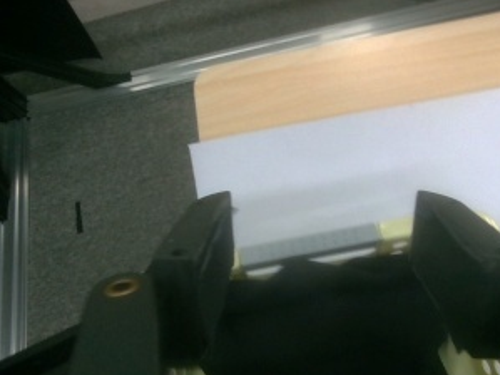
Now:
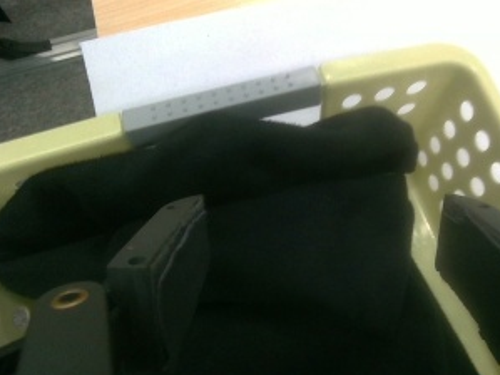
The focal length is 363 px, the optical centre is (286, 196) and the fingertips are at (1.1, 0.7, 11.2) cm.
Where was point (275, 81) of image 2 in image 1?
[345, 234]
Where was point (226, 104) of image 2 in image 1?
[311, 251]
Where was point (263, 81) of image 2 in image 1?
[337, 233]
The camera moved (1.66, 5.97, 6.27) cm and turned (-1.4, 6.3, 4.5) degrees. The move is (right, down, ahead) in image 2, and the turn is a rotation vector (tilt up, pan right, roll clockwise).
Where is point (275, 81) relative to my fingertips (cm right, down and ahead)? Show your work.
In image 1: (345, 234)
Lens distortion: small
With the camera's turn undone = (345, 234) rotated by (1.4, -6.3, -4.5) degrees = (307, 222)
Disparity in y = 222 − 81 = 141 px
Pixels from centre = 222 − 196 = 26 px
Depth = (focal length × move down − pixels from centre × move ahead) / disparity = (363 × 5.97 − 26 × 6.27) / 141 = (2167.11 − 163.02) / 141 = 2004.09 / 141 = 14.2 cm
Right of the camera = (x − centre x) × depth / focal length = (275 − 286) × 14.2 / 363 = -0.4 cm
Down from the camera = (y − centre y) × depth / focal length = (81 − 196) × 14.2 / 363 = -4.5 cm
Offset = (right, down, depth) − fingertips = (-0.4, -4.5, 14.2) − (1.1, 0.7, 11.2) = (-1.5, -5.2, 3.0) cm
Would the fingertips close on that exact spot? no
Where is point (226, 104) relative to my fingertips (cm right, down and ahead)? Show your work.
In image 1: (311, 251)
Lens distortion: small
With the camera's turn undone = (311, 251) rotated by (1.4, -6.3, -4.5) degrees = (275, 241)
Disparity in y = 241 − 104 = 137 px
Pixels from centre = 241 − 196 = 45 px
Depth = (focal length × move down − pixels from centre × move ahead) / disparity = (363 × 5.97 − 45 × 6.27) / 137 = (2167.11 − 282.15) / 137 = 1884.96 / 137 = 13.8 cm
Right of the camera = (x − centre x) × depth / focal length = (226 − 286) × 13.8 / 363 = -2.3 cm
Down from the camera = (y − centre y) × depth / focal length = (104 − 196) × 13.8 / 363 = -3.5 cm
Offset = (right, down, depth) − fingertips = (-2.3, -3.5, 13.8) − (1.1, 0.7, 11.2) = (-3.4, -4.2, 2.6) cm
Would the fingertips close on that exact spot? no
